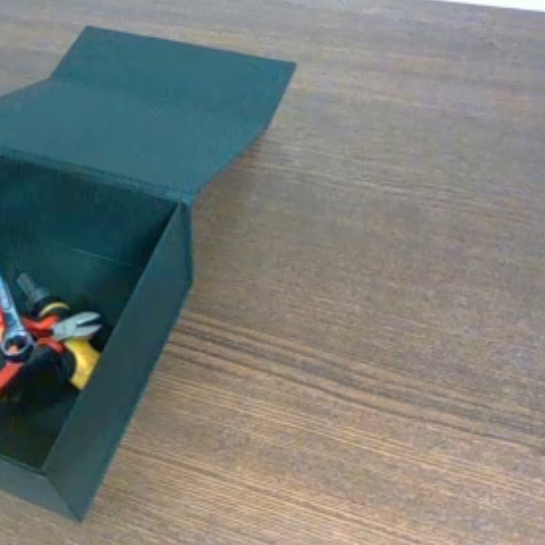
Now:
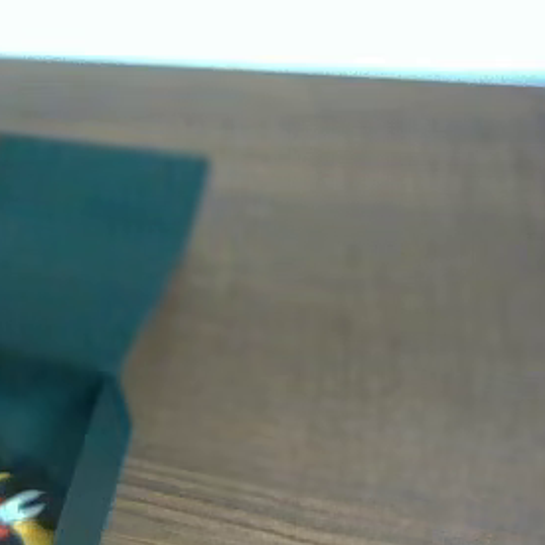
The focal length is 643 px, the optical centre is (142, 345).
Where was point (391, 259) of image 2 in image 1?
[466, 164]
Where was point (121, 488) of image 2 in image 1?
[175, 333]
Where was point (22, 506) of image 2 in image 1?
[79, 325]
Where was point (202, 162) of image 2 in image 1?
[287, 64]
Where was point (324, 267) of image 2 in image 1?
[397, 164]
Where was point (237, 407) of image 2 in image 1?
[297, 277]
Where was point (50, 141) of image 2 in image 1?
[139, 34]
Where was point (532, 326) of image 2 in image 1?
out of view
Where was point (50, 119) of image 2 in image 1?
[142, 15]
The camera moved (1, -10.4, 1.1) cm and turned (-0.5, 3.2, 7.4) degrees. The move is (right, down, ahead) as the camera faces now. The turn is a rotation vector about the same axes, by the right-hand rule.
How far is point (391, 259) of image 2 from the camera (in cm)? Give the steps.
In image 1: (466, 164)
Lens distortion: small
Without the rotation = (466, 164) rotated by (0.5, -3.2, -7.4) degrees = (398, 125)
Shift in y = 125 - 259 = -134 px
Pixels from centre = 125 - 345 = -220 px
Depth = (focal length × move down - pixels from centre × move ahead) / shift = (643 × (-10.4) - (-220) × 1.1) / (-134) = (-6687.2 - (-242)) / (-134) = -6445.2 / (-134) = 48.1 cm
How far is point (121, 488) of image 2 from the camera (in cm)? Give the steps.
In image 1: (175, 333)
Lens distortion: small
Without the rotation = (175, 333) rotated by (0.5, -3.2, -7.4) degrees = (137, 326)
Shift in y = 326 - 488 = -162 px
Pixels from centre = 326 - 345 = -19 px
Depth = (focal length × move down - pixels from centre × move ahead) / shift = (643 × (-10.4) - (-19) × 1.1) / (-162) = (-6687.2 - (-20.9)) / (-162) = -6666.3 / (-162) = 41.1 cm
